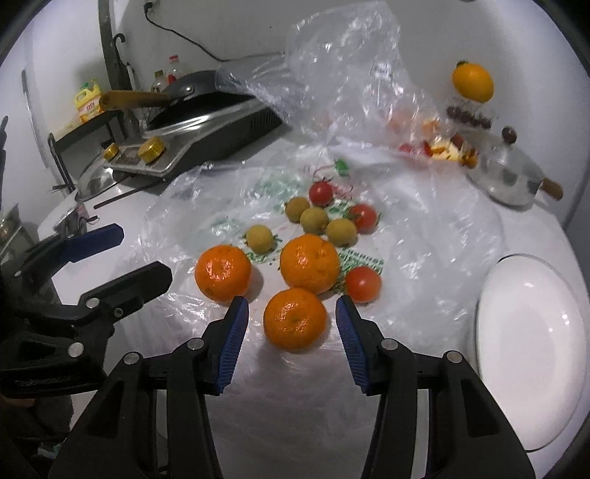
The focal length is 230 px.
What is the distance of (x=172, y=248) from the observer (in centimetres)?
19.9

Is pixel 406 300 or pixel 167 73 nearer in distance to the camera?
pixel 406 300

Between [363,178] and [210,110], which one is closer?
[363,178]

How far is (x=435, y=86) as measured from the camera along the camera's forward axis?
0.373 meters

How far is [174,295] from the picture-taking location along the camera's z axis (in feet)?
0.580

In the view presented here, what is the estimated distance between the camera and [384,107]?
0.858 ft

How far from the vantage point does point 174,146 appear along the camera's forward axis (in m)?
0.261

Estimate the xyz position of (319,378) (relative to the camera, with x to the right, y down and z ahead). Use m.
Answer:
(0.018, 0.087, 0.124)

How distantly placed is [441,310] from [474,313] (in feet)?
0.082

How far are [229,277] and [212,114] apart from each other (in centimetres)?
30.3

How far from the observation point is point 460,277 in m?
0.130

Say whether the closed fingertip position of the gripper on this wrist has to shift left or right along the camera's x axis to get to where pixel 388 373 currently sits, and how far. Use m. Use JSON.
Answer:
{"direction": "right", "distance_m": 0.030}

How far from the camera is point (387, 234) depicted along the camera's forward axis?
0.208 m

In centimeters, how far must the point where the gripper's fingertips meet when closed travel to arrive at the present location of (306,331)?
1.8

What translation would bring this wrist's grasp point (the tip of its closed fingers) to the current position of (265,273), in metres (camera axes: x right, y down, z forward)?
(-0.023, -0.009, 0.062)

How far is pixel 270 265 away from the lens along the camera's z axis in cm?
19.8

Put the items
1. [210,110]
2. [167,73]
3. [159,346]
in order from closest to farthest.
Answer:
1. [159,346]
2. [210,110]
3. [167,73]

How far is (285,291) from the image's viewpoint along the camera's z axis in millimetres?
142

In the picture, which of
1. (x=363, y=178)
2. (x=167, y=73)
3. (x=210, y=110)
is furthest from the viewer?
(x=167, y=73)

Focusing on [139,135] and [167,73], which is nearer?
[139,135]

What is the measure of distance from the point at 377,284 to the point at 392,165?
0.492 feet

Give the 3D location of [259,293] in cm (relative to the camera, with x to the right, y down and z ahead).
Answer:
(-2.5, 4.2, 17.7)

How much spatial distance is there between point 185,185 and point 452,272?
25.6cm

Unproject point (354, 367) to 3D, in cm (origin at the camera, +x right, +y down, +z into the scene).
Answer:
(2.4, 4.9, 7.5)

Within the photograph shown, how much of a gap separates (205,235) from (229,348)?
6.86 inches

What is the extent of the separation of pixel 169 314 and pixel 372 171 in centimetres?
24.3

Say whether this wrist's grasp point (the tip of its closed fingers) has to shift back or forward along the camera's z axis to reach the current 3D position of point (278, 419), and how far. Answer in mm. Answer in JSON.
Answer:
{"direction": "back", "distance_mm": 24}
